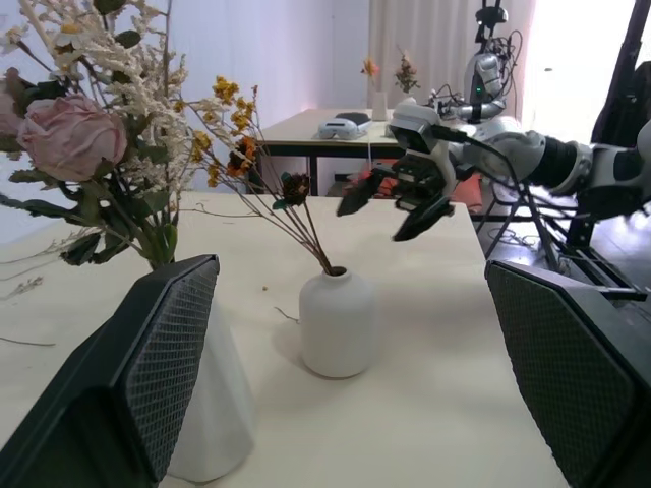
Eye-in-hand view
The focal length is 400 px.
I'm curious how wide the tall vase at <336, 304> is. In centimeters, please.
Answer: about 7.0 centimeters
Estimate the distance from the camera to the tall vase at <336, 304>. In centimeters, please.
Answer: about 34.8 centimeters
